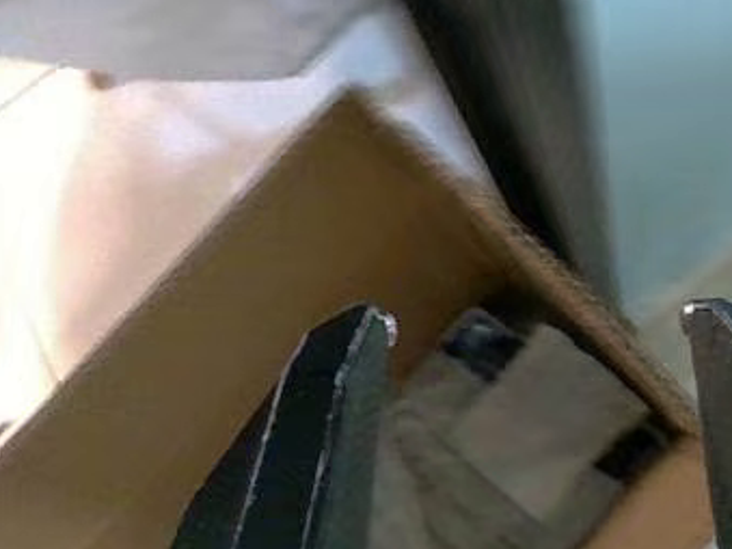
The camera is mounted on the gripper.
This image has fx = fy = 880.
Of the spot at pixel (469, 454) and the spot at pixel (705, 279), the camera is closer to the spot at pixel (469, 454).
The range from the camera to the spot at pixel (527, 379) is 573 mm.
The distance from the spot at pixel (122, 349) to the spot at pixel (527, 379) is 303 mm.
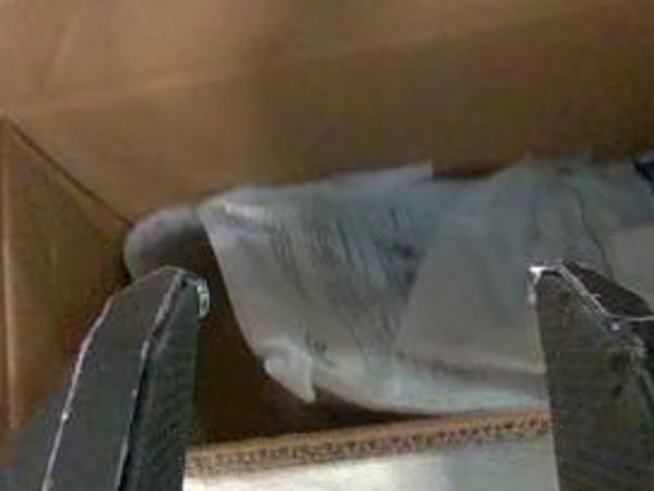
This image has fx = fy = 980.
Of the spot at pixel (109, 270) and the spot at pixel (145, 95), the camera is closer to the spot at pixel (145, 95).
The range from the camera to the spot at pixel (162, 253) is 596 mm.
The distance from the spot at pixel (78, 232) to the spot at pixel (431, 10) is 238 mm.
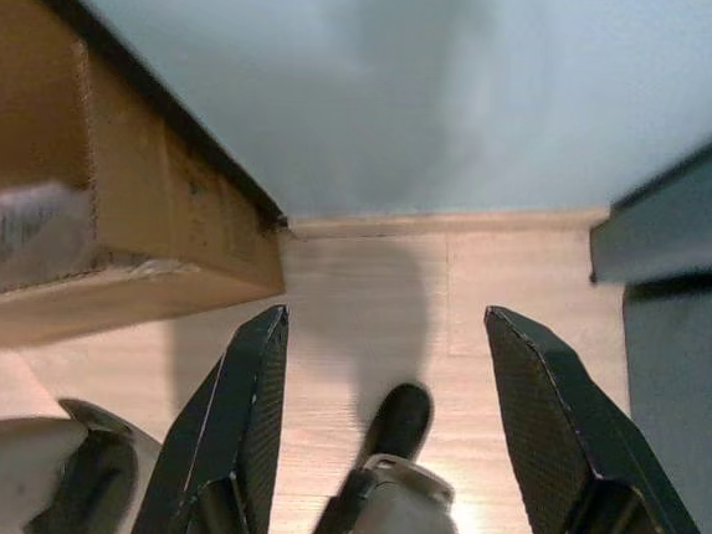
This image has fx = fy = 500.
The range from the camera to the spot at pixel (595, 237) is 643 mm.
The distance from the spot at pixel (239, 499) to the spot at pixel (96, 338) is 721 mm.
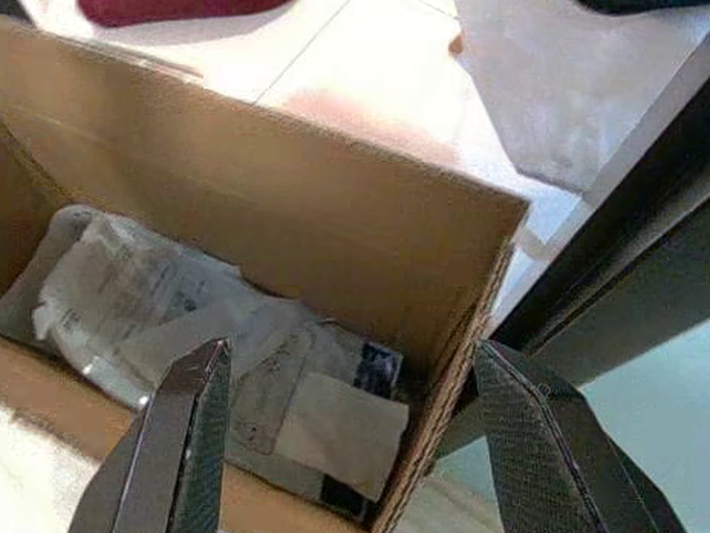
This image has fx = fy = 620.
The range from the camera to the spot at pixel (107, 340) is 506 mm.
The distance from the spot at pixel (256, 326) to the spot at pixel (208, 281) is 66 mm.
